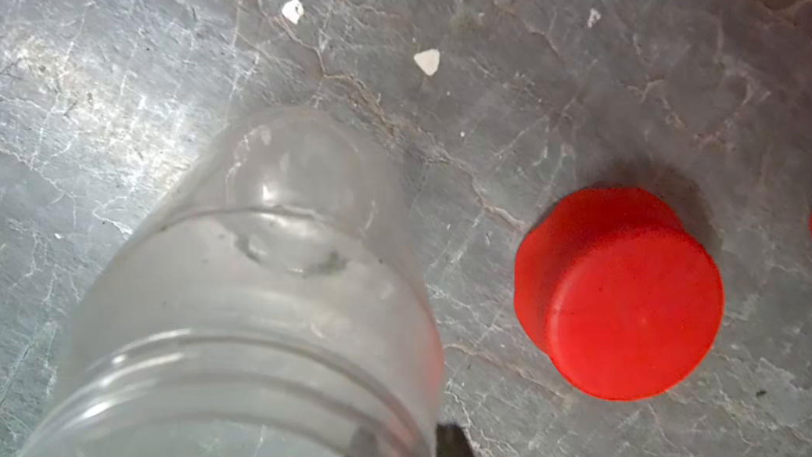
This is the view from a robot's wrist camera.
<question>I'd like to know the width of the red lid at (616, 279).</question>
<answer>6.1 centimeters</answer>
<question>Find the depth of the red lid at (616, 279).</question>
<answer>17.9 centimeters</answer>
